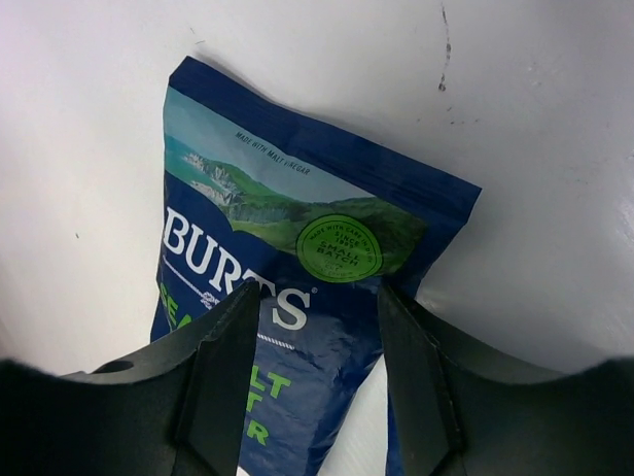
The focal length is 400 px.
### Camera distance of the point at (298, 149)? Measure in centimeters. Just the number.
14.6

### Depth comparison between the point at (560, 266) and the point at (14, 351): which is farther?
point at (14, 351)

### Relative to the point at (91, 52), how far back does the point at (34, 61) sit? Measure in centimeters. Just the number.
4.1

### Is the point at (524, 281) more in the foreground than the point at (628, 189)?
no

